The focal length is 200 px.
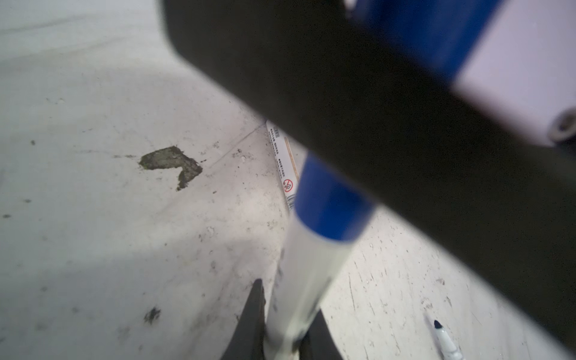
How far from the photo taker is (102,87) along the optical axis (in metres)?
0.124

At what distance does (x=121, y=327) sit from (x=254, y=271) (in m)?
0.061

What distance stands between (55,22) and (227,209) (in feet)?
0.514

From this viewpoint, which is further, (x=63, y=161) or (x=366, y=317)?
(x=366, y=317)

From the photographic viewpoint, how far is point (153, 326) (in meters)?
0.088

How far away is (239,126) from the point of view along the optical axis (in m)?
0.160

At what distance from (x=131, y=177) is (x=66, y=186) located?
0.083 feet

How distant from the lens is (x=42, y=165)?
9.5 cm

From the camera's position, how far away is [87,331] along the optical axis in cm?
7.9

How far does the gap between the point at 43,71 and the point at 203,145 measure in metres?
0.091

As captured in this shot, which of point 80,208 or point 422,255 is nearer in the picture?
point 80,208

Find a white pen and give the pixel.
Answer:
(306,267)

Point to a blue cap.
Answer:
(330, 203)

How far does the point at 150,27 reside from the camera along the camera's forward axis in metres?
0.162

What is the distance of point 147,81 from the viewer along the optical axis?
14.0 centimetres

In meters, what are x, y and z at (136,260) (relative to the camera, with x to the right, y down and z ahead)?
(-0.069, 0.037, 0.096)

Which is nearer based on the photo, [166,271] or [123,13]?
[166,271]

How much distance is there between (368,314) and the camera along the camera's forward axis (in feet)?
0.452

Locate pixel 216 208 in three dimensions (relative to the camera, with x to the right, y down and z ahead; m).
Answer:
(-0.040, 0.018, 0.123)
